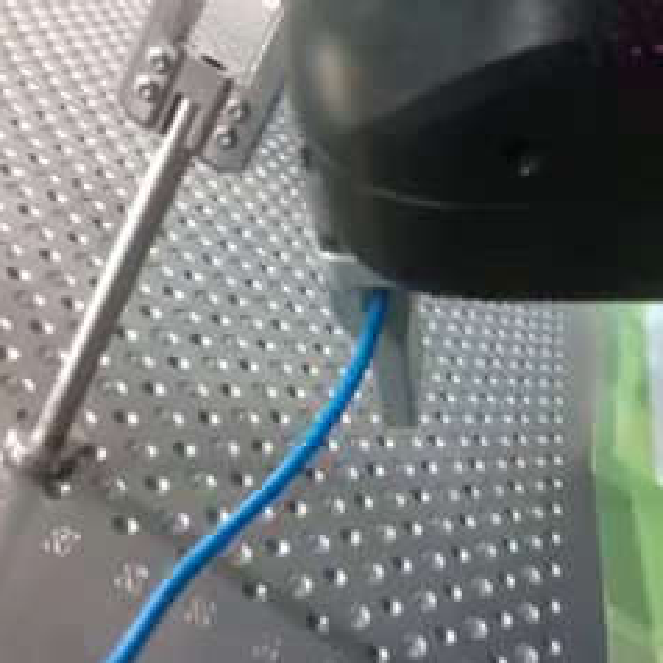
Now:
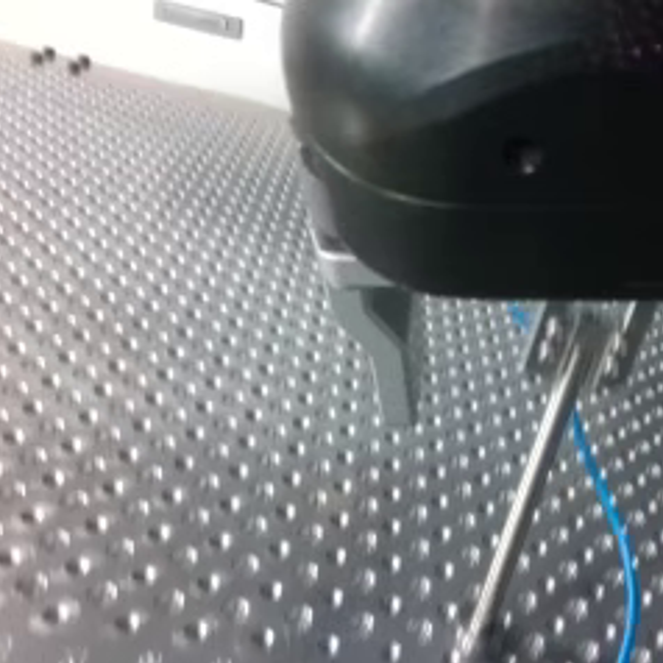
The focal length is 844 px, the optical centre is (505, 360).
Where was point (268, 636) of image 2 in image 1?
out of view
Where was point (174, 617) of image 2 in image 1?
out of view
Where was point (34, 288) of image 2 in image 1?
out of view
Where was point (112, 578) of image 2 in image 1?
out of view
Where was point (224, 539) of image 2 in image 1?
out of view
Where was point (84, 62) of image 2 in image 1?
out of view
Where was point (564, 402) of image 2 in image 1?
[169, 161]
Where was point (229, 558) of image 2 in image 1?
out of view
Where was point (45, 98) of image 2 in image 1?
out of view
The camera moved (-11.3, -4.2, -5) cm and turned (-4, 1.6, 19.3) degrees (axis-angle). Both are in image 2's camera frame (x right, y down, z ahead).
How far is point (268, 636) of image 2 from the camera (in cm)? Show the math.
Same point in image 1: out of view, so can't triangulate
Depth by eye ≈ 26.5 cm
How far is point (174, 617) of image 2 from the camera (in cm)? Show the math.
Same point in image 1: out of view, so can't triangulate
Depth by eye ≈ 26.1 cm
